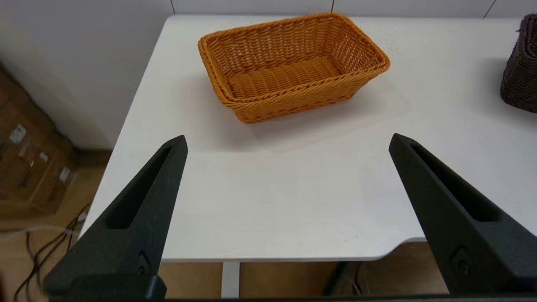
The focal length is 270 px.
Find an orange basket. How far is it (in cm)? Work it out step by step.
Position in the image: (291, 63)
Edge pixels: (285, 19), (307, 110)
Size in pixels = √((307 − 285)² + (110 − 19)²) = 94 px
True size ≈ 17.9 cm
Depth = focal length × true size ÷ size in pixels = 270 × 17.9 ÷ 94 = 51.4 cm
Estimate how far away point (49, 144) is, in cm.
101.7
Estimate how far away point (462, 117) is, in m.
0.503
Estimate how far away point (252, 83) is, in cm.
52.6
